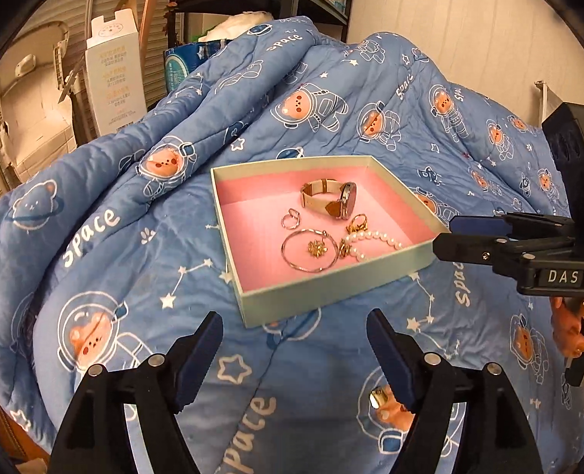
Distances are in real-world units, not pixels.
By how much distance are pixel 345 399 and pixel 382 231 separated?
0.181 meters

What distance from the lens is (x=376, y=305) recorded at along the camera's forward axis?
0.182m

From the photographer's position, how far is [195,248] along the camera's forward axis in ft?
0.659

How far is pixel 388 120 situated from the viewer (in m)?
0.359

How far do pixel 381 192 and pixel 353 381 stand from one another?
0.220 metres

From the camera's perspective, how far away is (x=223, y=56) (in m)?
0.314

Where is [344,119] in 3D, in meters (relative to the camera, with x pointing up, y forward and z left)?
(0.184, 0.327, -0.080)

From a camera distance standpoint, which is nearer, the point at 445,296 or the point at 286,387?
the point at 286,387

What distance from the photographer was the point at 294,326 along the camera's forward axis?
165mm

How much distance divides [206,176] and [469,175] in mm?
506

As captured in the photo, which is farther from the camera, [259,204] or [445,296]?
[259,204]

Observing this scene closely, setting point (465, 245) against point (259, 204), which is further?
point (259, 204)

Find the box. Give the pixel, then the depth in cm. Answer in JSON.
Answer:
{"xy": [327, 238], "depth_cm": 23.4}

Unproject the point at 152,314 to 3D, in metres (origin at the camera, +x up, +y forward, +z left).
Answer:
(-0.057, 0.147, 0.105)

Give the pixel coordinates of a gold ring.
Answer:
[378,397]

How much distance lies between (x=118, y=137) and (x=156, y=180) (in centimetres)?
8.0

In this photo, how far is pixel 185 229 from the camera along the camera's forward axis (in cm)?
21.4

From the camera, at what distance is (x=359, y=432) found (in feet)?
0.354

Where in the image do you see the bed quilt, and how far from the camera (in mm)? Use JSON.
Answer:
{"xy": [105, 261], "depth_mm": 157}

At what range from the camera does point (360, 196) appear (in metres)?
0.292
